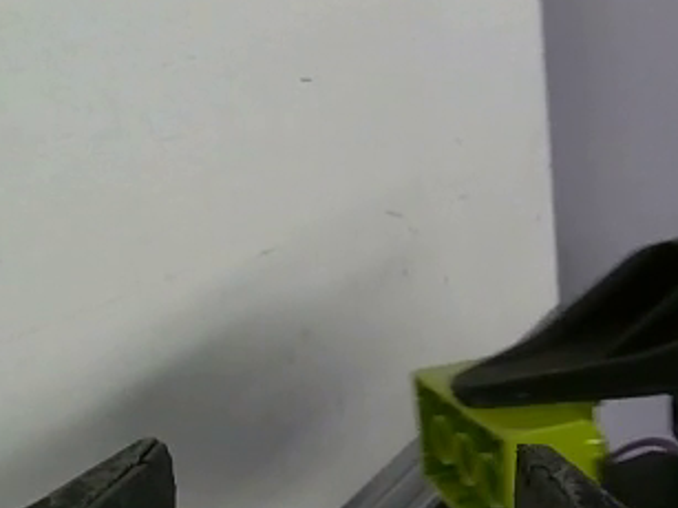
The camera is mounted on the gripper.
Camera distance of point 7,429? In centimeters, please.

30.2 cm.

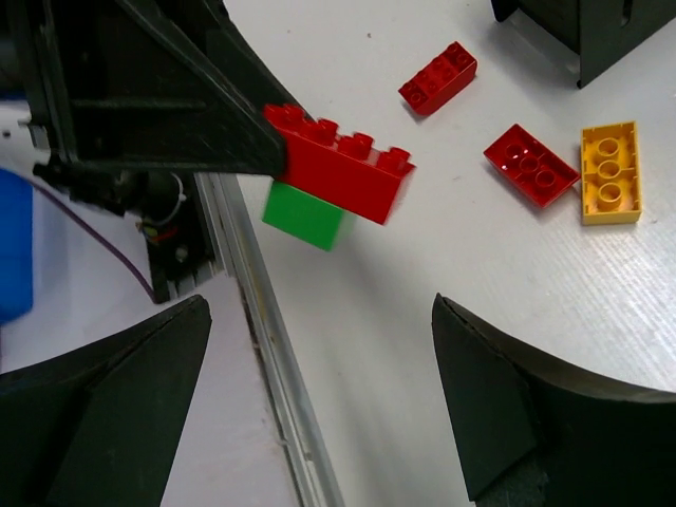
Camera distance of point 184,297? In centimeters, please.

47.5 cm.

